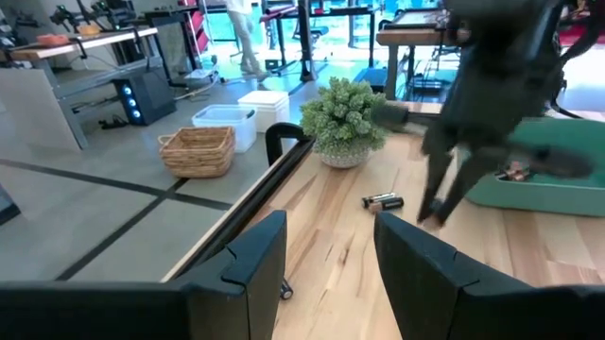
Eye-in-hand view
Is the gripper currently to the right of the small green potted plant seen at (342, 119), so that it must move left? Yes or no? No
Is the small green potted plant seen at (342, 119) still farther away than 16 cm along the line the tool tip is pointing? Yes or no? Yes
